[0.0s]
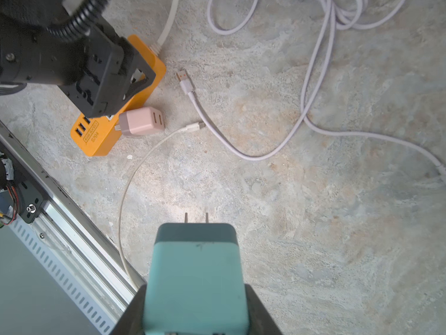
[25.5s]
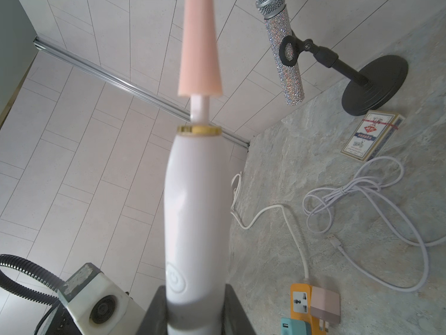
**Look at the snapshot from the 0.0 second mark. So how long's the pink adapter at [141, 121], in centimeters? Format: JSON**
{"result_cm": 6.2}

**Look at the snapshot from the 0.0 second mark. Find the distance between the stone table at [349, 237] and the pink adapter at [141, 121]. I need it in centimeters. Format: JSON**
{"result_cm": 29.0}

